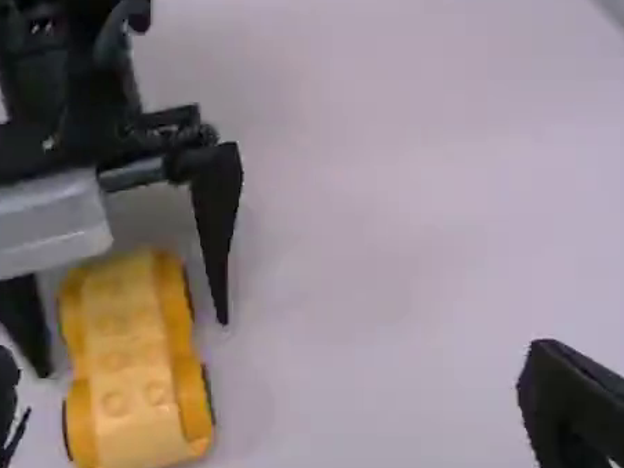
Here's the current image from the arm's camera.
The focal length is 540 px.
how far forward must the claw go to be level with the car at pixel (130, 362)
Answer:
93 mm
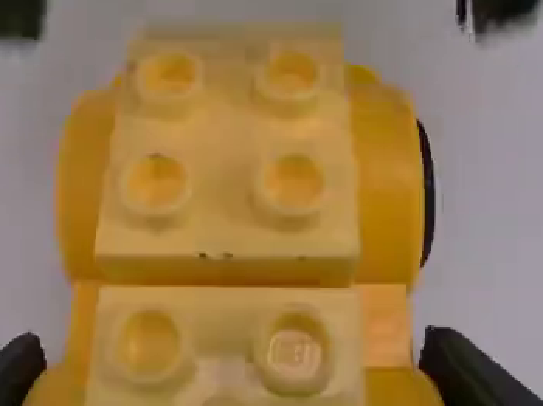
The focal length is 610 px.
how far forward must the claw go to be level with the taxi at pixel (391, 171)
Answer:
6 mm
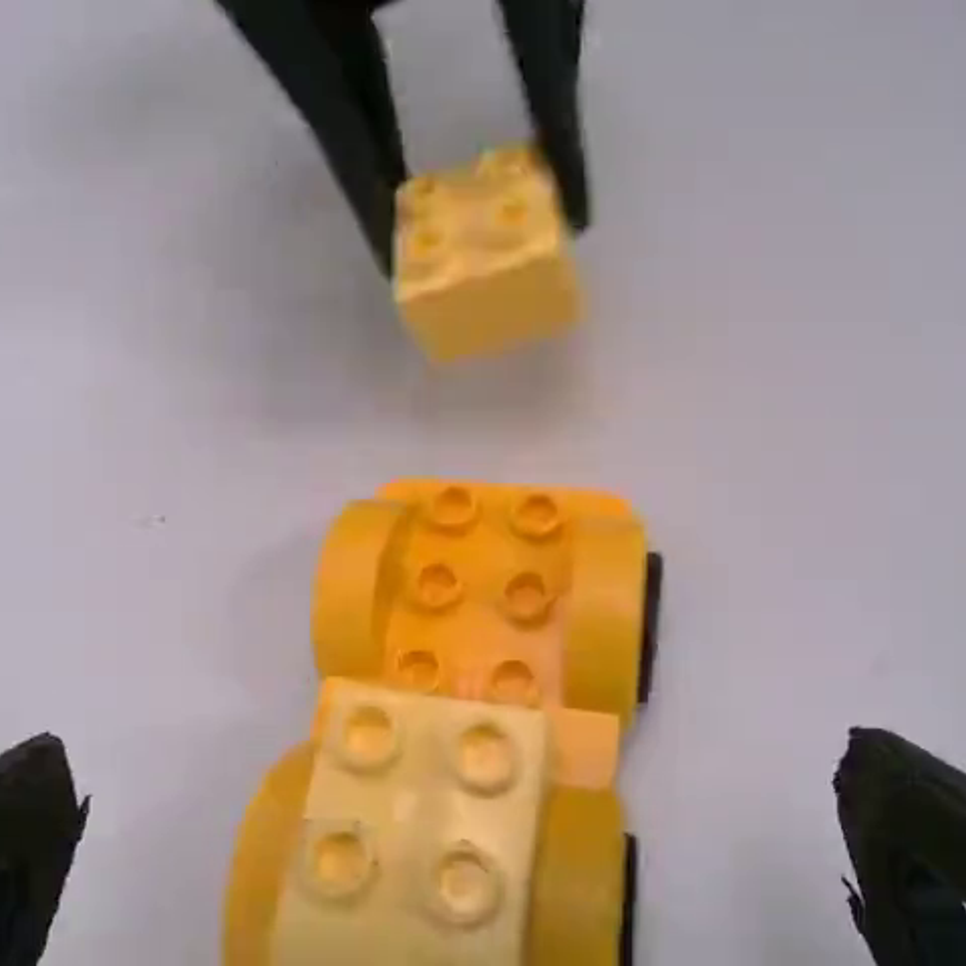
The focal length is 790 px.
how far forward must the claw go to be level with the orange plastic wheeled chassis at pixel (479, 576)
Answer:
52 mm
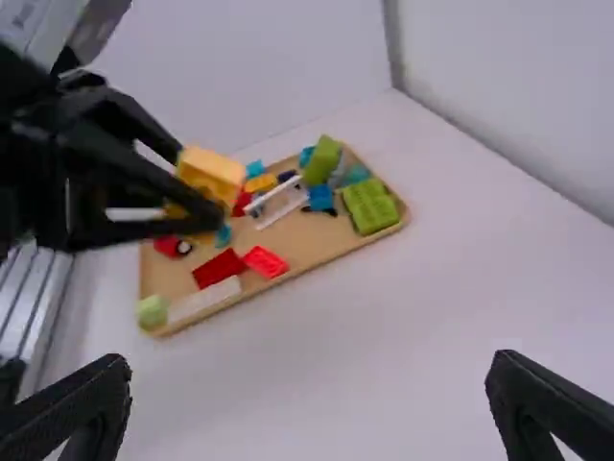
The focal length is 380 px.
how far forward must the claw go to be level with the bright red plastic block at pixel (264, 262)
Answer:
356 mm
